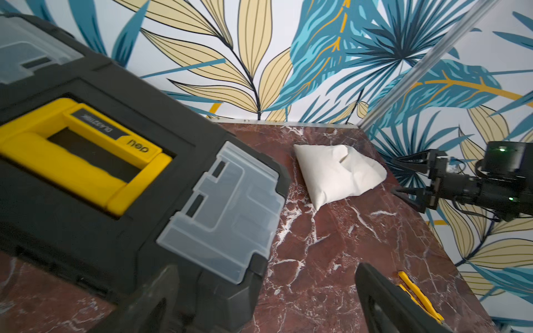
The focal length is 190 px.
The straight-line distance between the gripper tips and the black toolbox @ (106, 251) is 5.2in.
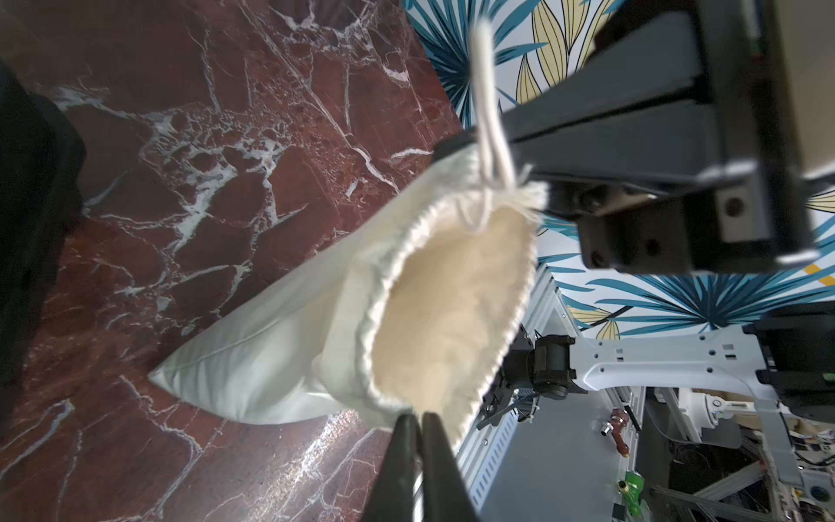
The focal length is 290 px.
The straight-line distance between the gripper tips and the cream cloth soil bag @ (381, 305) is 1.5in.
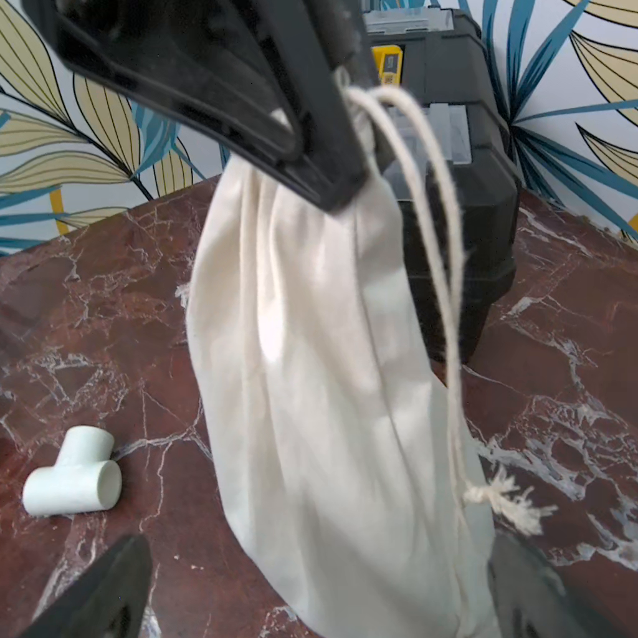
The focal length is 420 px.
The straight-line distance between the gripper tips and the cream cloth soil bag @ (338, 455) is 1.2in.
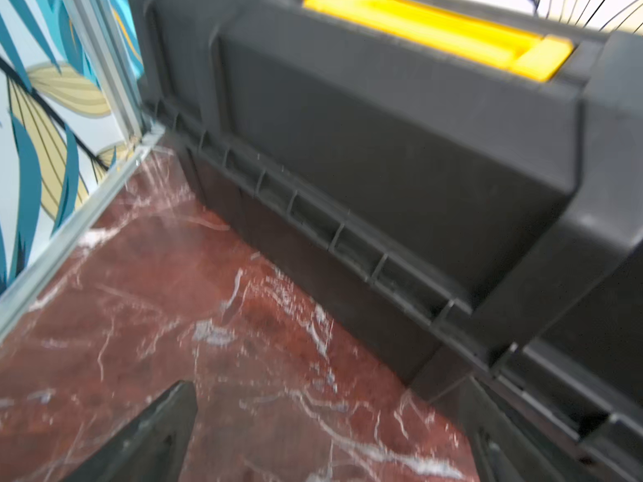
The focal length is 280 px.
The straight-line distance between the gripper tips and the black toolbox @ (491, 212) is 3.1in.
